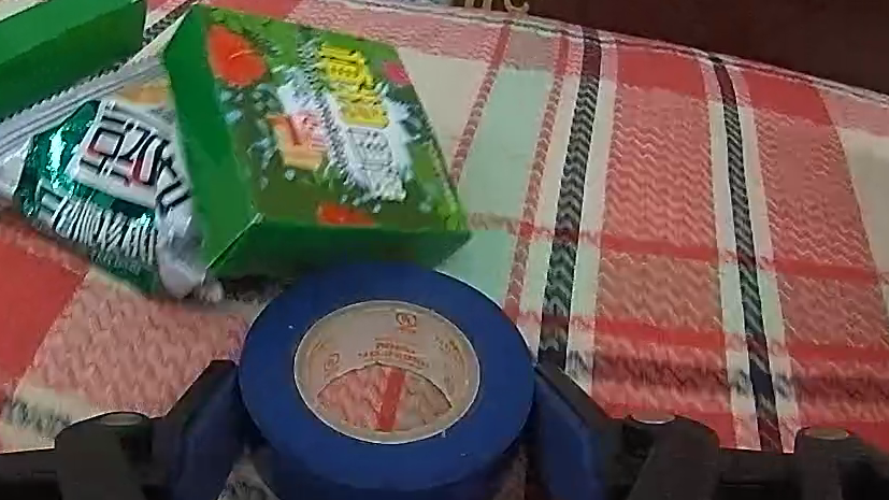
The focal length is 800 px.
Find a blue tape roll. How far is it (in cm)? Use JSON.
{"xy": [348, 484], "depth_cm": 12.7}
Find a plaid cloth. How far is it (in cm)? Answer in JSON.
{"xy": [701, 237], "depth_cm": 20.7}
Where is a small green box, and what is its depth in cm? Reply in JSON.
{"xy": [313, 159], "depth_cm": 16.8}
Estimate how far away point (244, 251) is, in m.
0.156
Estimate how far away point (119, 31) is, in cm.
20.1
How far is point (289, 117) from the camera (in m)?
0.171
